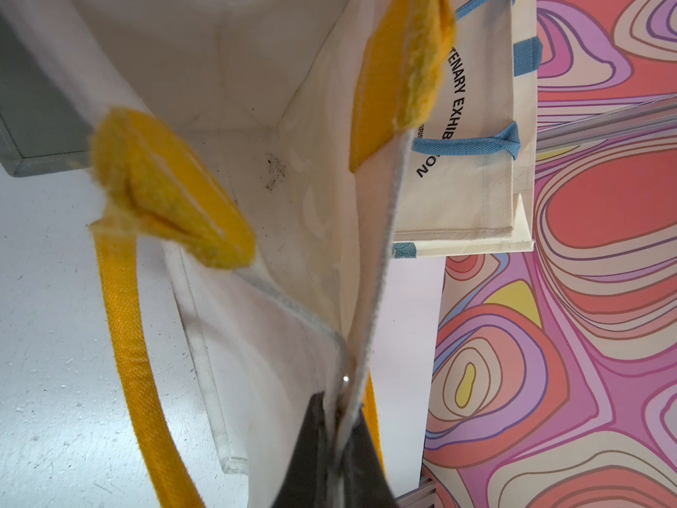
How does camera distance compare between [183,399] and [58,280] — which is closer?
[58,280]

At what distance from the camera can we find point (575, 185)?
59.6 centimetres

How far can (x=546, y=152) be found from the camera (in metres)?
0.65

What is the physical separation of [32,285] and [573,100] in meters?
0.83

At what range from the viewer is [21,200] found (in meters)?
0.22

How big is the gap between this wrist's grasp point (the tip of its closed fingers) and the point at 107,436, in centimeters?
29.5

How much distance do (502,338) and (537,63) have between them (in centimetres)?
48.2

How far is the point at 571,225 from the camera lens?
583mm

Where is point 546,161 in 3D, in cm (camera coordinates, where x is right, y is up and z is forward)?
(46.5, 19.5, 64.9)

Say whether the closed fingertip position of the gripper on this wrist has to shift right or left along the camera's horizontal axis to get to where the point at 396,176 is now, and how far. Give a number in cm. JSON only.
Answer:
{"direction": "right", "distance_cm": 1.9}

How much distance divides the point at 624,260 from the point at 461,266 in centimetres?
28.8

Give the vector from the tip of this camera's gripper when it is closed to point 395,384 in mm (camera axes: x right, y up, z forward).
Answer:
(111, -184, 456)

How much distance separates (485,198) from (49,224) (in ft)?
1.33

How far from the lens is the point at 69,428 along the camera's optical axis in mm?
246

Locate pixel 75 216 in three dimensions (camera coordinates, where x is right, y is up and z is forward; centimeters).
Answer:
(-23.6, 3.1, 24.6)

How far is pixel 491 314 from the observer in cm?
65.0

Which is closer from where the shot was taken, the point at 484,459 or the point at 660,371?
the point at 660,371

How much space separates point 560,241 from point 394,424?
477 mm

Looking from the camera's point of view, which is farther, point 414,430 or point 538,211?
point 538,211

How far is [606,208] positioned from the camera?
1.812 ft

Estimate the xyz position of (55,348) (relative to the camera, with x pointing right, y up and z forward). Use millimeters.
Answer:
(-245, -76, 239)

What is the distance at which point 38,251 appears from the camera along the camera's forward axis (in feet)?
0.76

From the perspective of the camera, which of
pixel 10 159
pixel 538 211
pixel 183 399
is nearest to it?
pixel 10 159

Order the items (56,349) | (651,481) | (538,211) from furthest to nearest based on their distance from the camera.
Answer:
(538,211) > (651,481) > (56,349)

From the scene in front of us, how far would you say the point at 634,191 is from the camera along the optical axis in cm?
53.0

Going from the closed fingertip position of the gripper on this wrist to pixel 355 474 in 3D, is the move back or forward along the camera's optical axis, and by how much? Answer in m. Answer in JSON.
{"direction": "back", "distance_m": 0.034}

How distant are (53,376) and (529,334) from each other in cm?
72.5
